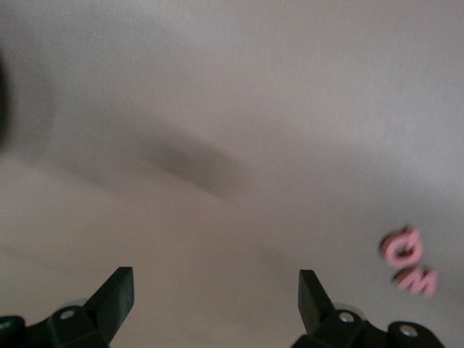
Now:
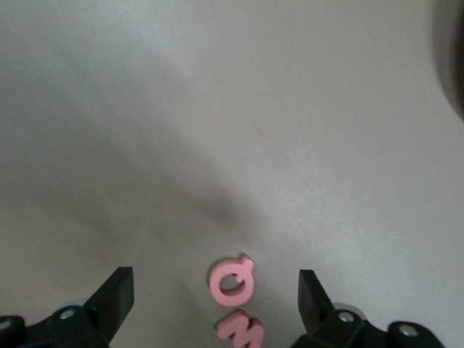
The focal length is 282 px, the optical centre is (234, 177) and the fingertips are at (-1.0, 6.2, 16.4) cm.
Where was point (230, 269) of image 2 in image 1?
[402, 240]
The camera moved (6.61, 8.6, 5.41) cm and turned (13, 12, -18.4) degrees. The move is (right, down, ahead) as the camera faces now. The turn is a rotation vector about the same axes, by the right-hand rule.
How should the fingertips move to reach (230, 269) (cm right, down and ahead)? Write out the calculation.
Same point in image 1: (402, 240)
Lens distortion: small
With the camera's turn undone = (402, 240) rotated by (-13, -12, 18.4) degrees = (305, 345)
Shift in y = 345 - 269 = 76 px
Pixels from centre = 345 - 177 = 168 px
Depth = (focal length · move down - pixels from centre · move ahead) / shift = (282 · 8.6 - 168 · 5.41) / 76 = (2425.2 - 908.88) / 76 = 1516.32 / 76 = 20.0 cm
Right of the camera = (x - centre x) · depth / focal length = (230 - 234) · 20.0 / 282 = -0.3 cm
Down from the camera = (y - centre y) · depth / focal length = (269 - 177) · 20.0 / 282 = 6.5 cm
Offset = (right, down, depth) - fingertips = (-0.3, 6.5, 20.0) - (-1.0, 6.2, 16.4) = (0.7, 0.3, 3.6) cm
Is that point where the fingertips would close? no
